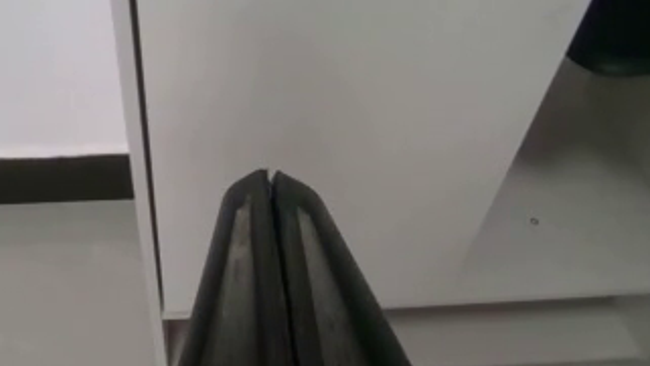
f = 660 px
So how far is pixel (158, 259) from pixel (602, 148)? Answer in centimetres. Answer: Just about 45.6 cm.
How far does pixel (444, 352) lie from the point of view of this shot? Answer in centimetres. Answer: It's about 67.0 cm away.
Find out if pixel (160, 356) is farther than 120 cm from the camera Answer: no
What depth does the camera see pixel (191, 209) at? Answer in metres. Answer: Pixel (191, 209) sits about 0.413 m away.
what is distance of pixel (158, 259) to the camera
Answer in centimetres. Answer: 44.6 cm.
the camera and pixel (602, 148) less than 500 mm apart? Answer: no
